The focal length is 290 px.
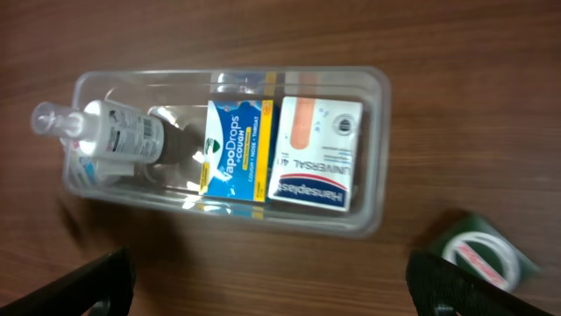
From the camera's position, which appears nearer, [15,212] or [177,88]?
[177,88]

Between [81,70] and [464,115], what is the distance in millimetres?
521

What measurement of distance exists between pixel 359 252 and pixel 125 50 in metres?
0.419

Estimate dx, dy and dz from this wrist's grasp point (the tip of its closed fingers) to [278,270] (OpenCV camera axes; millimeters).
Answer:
(1, 95, 230)

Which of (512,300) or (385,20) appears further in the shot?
(385,20)

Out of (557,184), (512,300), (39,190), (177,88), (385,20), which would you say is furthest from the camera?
(39,190)

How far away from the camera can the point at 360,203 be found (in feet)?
1.007

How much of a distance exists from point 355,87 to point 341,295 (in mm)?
228

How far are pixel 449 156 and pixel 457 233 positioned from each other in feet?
0.249

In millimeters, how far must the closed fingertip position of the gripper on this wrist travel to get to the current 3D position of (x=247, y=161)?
222

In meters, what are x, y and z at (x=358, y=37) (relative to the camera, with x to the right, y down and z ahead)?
(0.092, -0.137, 0.324)

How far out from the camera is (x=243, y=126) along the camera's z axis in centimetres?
31.8

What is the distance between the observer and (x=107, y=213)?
39.7 centimetres

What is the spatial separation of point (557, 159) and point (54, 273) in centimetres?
63.1

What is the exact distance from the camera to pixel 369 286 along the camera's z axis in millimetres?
297

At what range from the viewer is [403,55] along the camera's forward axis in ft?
1.014

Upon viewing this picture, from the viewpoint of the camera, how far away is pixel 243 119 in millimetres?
319

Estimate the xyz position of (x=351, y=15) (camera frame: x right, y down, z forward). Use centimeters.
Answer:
(8.5, -16.5, 32.9)

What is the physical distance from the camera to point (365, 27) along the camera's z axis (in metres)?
0.323

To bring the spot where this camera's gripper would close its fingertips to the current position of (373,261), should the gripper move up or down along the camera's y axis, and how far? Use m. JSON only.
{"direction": "down", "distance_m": 0.075}

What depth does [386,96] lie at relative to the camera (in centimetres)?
31.0

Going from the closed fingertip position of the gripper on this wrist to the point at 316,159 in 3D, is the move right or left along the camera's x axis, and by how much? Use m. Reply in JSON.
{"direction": "right", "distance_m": 0.039}

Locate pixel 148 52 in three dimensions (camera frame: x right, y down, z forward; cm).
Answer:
(-18.4, -14.9, 40.3)

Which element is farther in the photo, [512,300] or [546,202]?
[546,202]

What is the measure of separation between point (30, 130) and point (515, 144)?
0.655m

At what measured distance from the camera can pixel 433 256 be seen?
3.30 inches

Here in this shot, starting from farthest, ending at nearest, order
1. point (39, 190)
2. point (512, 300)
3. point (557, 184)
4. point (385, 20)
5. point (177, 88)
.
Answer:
point (39, 190) → point (177, 88) → point (385, 20) → point (557, 184) → point (512, 300)
